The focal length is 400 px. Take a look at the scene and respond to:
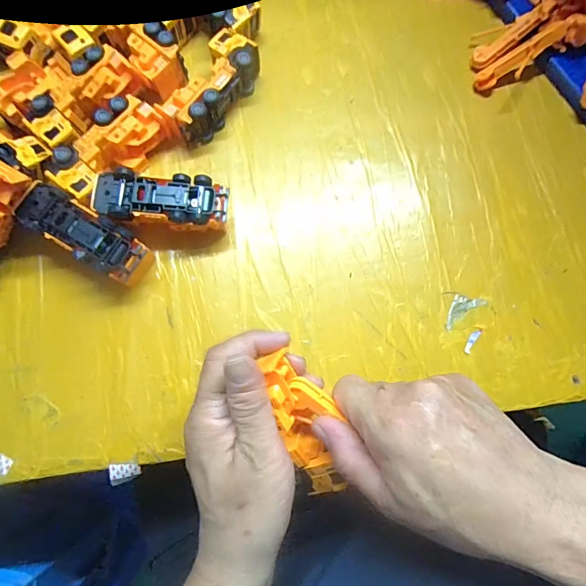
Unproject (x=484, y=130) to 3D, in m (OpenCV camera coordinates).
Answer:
(0.183, -0.156, 0.384)

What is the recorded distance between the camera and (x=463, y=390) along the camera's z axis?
23.0cm

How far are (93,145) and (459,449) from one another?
1.136ft

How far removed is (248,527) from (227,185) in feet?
0.893

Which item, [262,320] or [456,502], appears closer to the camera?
[456,502]

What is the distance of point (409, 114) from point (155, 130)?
0.775ft

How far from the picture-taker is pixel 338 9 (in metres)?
0.412

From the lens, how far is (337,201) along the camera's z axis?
0.365 metres

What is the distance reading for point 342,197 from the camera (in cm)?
36.5

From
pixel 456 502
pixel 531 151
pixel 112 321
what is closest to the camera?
pixel 456 502

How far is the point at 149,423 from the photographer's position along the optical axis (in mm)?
319

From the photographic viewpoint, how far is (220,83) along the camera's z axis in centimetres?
34.8

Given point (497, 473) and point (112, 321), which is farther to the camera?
point (112, 321)

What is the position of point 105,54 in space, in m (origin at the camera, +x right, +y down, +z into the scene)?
(-0.161, -0.204, 0.343)

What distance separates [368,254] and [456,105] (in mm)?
177

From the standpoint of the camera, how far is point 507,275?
35.3cm

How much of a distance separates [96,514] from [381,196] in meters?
0.691

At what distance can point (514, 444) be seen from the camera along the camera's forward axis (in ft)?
0.690

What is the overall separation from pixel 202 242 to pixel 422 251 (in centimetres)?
19.5

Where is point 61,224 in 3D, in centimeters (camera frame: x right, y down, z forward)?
(-18.0, -5.3, 31.2)

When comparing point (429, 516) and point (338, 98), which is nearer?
point (429, 516)

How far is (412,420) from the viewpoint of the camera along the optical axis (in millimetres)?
206

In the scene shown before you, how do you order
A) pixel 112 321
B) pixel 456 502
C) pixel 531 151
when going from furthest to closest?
1. pixel 531 151
2. pixel 112 321
3. pixel 456 502
